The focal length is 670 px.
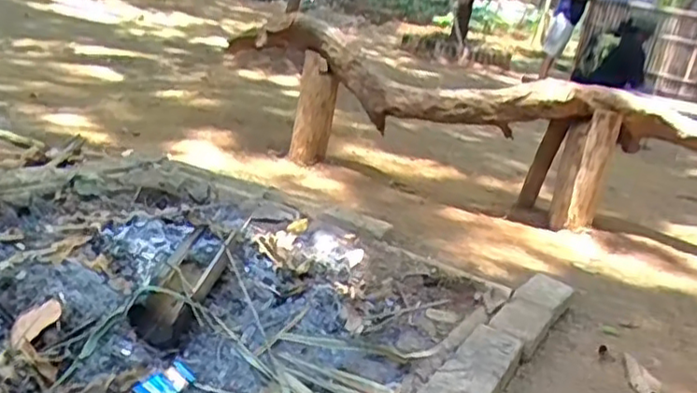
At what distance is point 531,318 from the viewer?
1613 millimetres

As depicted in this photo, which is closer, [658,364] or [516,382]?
[516,382]

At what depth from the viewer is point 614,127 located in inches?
95.00

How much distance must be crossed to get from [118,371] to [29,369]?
0.483ft

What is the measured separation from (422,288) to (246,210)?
663 mm

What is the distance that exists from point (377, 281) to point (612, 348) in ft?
1.968

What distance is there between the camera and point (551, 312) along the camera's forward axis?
164.1 centimetres

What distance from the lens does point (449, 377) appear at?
126.4 centimetres

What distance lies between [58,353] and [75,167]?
3.519 feet

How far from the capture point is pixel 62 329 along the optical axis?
1259 millimetres

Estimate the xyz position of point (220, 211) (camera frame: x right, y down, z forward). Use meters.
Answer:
(-0.403, 0.048, 2.107)

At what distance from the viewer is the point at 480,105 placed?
106.76 inches

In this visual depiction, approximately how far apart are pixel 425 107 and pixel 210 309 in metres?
1.675

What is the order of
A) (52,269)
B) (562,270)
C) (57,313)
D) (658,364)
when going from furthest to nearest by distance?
(562,270)
(658,364)
(52,269)
(57,313)

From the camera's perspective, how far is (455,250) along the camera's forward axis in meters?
2.253

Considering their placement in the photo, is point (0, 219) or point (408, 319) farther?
point (0, 219)

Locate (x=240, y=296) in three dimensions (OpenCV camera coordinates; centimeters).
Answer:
(-23.6, 21.8, 146.8)

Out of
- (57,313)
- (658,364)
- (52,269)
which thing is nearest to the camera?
(57,313)

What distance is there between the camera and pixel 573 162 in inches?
105.94

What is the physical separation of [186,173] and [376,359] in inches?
48.17

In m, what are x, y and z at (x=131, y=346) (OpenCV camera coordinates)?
(-0.414, 0.286, 1.281)

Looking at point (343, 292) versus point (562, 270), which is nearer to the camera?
point (343, 292)

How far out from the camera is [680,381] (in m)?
1.533
